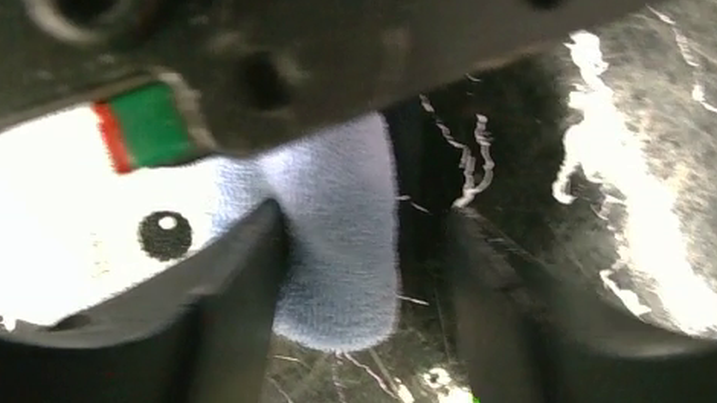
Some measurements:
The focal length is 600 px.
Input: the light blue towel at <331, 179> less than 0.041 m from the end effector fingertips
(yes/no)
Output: Yes.
